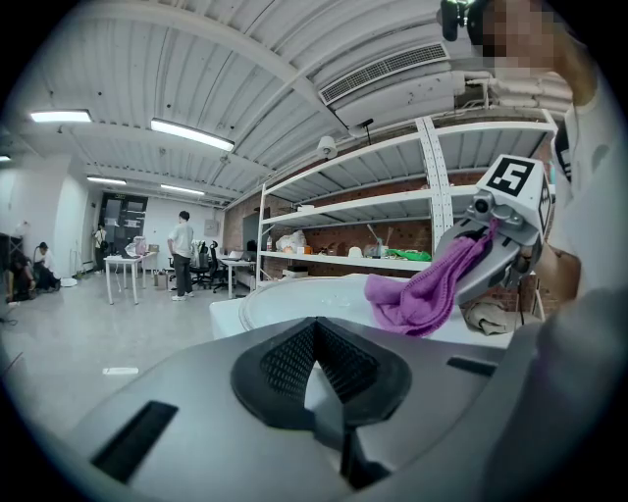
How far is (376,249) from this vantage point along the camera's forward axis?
118.3cm

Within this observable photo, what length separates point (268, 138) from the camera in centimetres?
217.0

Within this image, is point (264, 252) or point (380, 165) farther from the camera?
point (264, 252)

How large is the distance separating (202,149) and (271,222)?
2261 millimetres

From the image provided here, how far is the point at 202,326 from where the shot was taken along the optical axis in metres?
1.608

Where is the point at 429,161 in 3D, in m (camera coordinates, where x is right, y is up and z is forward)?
(0.704, 0.524, 0.698)

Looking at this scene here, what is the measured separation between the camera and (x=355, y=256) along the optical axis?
1.102 m

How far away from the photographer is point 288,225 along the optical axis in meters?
2.144

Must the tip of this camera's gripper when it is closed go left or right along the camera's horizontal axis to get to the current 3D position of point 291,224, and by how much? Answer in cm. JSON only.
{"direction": "left", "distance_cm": 31.6}

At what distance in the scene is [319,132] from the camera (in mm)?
2029

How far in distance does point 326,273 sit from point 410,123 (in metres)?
2.136

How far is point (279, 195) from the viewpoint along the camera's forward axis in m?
2.146

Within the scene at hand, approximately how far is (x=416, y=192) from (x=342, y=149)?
1.609m

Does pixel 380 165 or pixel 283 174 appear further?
pixel 283 174

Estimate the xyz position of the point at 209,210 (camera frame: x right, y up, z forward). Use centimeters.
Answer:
(-411.9, 142.5, 502.8)

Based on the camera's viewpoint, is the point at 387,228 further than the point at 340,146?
No

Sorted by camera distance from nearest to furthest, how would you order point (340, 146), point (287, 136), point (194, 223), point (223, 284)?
point (340, 146), point (287, 136), point (223, 284), point (194, 223)

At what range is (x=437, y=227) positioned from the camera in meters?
0.682

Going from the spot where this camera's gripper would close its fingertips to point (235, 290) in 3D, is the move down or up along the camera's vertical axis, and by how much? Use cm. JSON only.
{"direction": "down", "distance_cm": 102.6}

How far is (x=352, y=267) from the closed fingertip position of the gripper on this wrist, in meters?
1.698

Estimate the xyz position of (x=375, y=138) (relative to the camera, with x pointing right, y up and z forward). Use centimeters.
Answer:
(79.7, 141.6, 160.9)

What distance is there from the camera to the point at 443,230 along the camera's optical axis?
662 mm

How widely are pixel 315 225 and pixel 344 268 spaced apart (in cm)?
72.8

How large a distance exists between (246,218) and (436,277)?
126.05 inches

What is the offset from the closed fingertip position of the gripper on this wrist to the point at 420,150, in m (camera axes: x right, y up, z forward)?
(0.814, 0.800, 0.773)

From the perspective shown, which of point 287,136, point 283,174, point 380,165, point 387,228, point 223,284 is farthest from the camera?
point 223,284

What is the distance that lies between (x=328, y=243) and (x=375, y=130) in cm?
159.5
